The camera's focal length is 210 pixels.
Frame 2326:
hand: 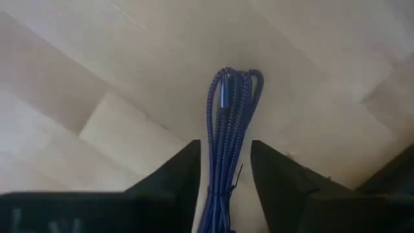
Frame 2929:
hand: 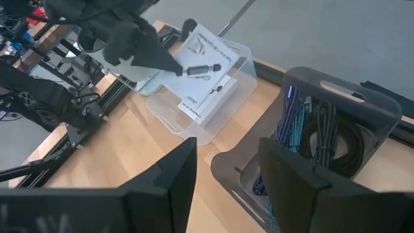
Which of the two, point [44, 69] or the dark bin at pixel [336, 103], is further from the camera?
point [44, 69]
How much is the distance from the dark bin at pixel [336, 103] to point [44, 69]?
290.9 cm
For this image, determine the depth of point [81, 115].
57.0 cm
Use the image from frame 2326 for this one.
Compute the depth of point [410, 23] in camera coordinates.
11.8 cm
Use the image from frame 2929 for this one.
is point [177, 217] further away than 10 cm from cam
no
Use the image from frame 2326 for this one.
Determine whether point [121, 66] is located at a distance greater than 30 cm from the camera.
no
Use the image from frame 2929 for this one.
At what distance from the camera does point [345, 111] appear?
28.1 cm
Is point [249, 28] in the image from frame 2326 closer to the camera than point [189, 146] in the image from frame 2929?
no
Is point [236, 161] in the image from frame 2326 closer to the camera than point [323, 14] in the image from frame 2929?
yes
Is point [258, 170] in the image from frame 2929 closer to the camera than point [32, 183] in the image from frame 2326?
no
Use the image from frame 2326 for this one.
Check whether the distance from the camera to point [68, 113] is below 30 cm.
yes
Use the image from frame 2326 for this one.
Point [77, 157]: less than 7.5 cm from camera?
no
